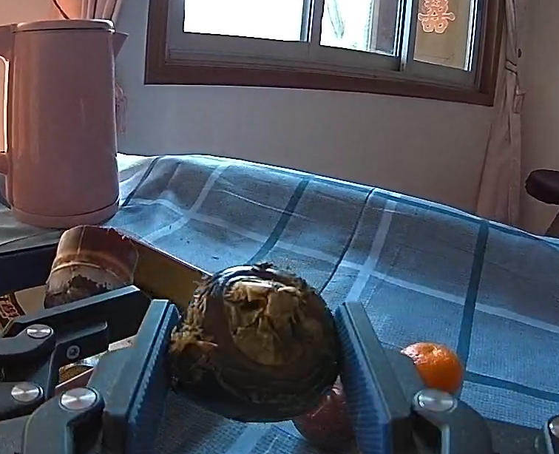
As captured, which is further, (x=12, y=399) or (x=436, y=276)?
(x=436, y=276)

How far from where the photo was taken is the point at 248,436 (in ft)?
0.777

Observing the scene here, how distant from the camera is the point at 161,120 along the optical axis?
1.256 metres

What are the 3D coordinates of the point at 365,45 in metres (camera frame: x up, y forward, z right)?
(0.742, 1.746, 0.364)

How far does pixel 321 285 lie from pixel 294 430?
182 millimetres

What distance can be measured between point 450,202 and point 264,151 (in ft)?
4.041

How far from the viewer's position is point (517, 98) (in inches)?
84.28

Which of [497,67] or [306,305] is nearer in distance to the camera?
[306,305]

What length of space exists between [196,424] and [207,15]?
133.8 centimetres

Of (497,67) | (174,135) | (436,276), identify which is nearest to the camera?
(436,276)

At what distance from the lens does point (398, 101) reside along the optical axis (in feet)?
5.885

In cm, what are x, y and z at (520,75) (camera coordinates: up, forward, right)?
(82.1, 218.4, 136.2)

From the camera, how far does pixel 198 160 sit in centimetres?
57.1

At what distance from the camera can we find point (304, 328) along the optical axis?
0.105 meters

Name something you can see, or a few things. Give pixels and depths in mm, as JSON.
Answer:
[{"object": "dry husk", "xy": [256, 352], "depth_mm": 101}, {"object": "purple fruit", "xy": [326, 422], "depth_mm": 217}]

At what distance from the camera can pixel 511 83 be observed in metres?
2.117

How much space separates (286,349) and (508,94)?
2484 mm

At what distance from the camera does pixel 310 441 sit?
23.6 centimetres
